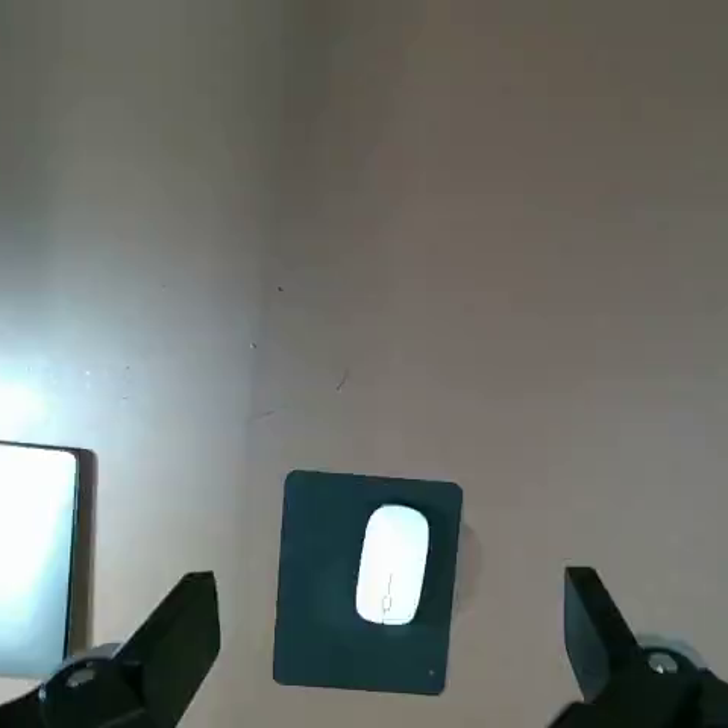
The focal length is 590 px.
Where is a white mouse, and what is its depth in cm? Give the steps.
Position in the image: (398, 530)
Edges: (383, 624), (402, 507)
Size in pixels = √((402 - 383)² + (624 - 507)²) = 119 px
Actual size ≈ 10.8 cm
Distance from the camera = focal length × actual size / size in pixels = 590 × 10.8 / 119 = 53.5 cm
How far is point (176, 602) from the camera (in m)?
0.122
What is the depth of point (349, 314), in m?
0.530
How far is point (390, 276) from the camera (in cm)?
52.8
